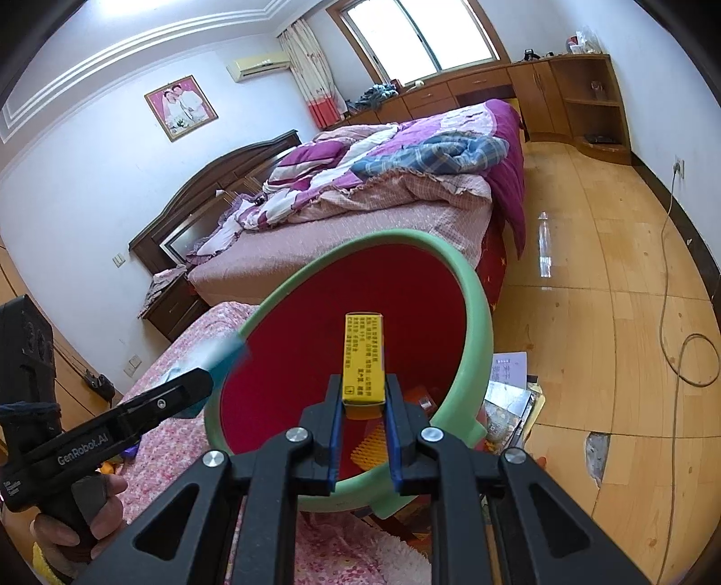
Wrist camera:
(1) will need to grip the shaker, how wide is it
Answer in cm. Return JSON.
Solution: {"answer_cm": null}
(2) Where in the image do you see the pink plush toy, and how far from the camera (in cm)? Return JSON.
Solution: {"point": null, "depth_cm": null}
